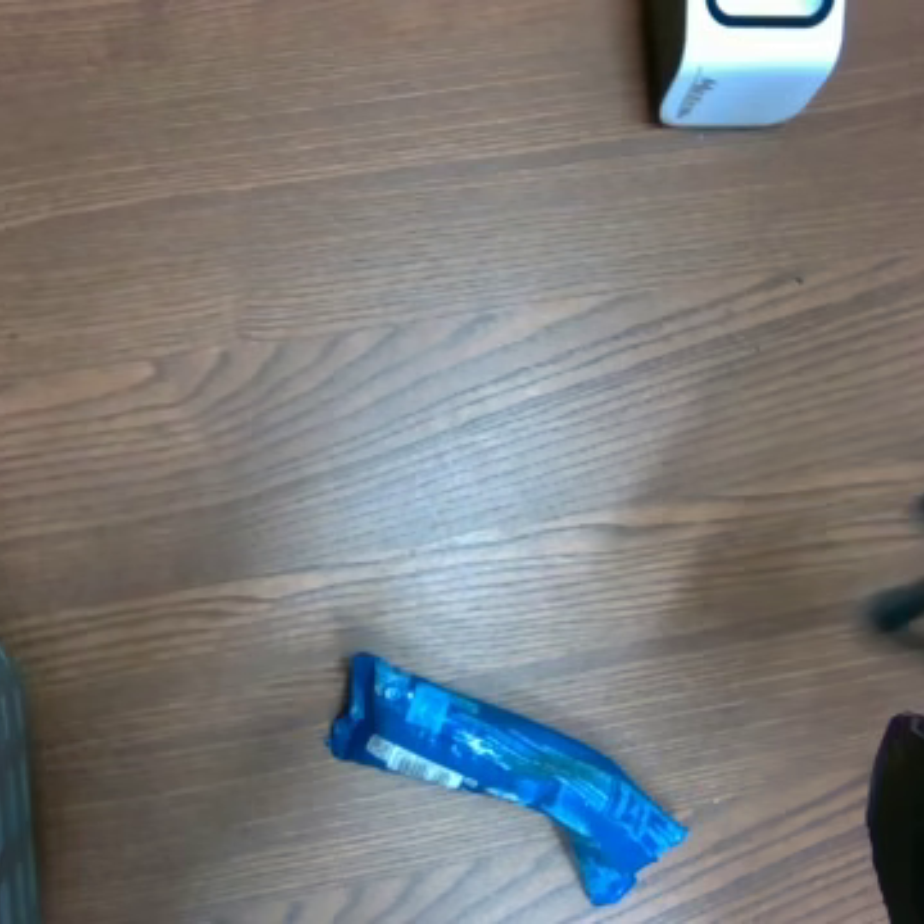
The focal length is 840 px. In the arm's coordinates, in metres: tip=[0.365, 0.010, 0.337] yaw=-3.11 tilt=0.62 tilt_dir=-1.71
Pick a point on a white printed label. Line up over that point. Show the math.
White printed label: at (411, 766)
Where the gripper would land: (337, 630)
Offset right in the picture: about 0.036 m
Offset up in the picture: about -0.063 m
Picture right, in the arm's axes = (cos(yaw), sin(yaw)) = (cos(-3.11), sin(-3.11)) = (-1.000, -0.032)
Picture up, in the arm's axes = (-sin(yaw), cos(yaw)) = (0.032, -1.000)
Move = offset right * picture right + offset up * picture up = 0.036 * (-1.000, -0.032) + (-0.063) * (0.032, -1.000) = (-0.038, 0.062) m
Goal = tip + move = (0.365, 0.010) + (-0.038, 0.062) = (0.327, 0.072) m
Distance to move = sqrt((-0.038)^2 + 0.062^2) = 0.073 m
Lined up before moving (within 0.02 m)? 0.073 >= 0.02, so no
